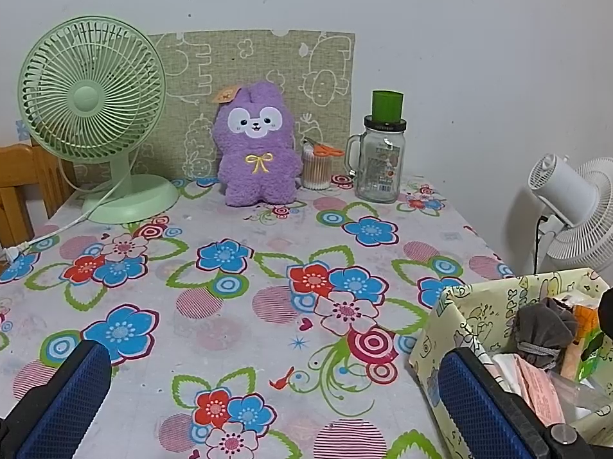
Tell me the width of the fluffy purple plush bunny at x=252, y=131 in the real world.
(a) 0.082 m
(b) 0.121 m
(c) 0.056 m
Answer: (b) 0.121 m
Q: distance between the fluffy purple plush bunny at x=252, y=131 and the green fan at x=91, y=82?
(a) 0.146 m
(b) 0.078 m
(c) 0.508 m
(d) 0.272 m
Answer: (d) 0.272 m
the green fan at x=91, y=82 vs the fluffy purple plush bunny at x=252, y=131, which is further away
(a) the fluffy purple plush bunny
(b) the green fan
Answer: (a) the fluffy purple plush bunny
